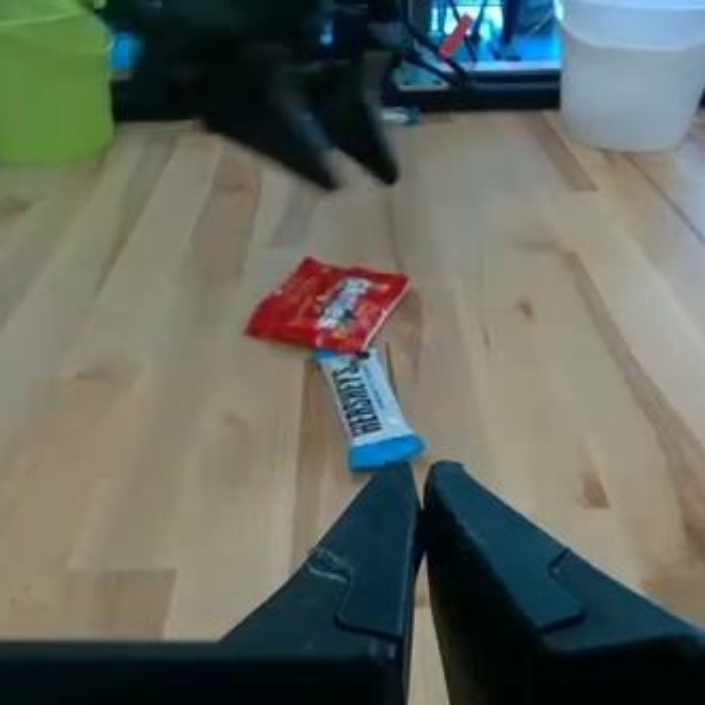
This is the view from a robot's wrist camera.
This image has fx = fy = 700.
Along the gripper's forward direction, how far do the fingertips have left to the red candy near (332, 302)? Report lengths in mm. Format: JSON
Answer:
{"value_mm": 311}
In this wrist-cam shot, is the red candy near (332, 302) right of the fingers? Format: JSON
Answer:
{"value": false}
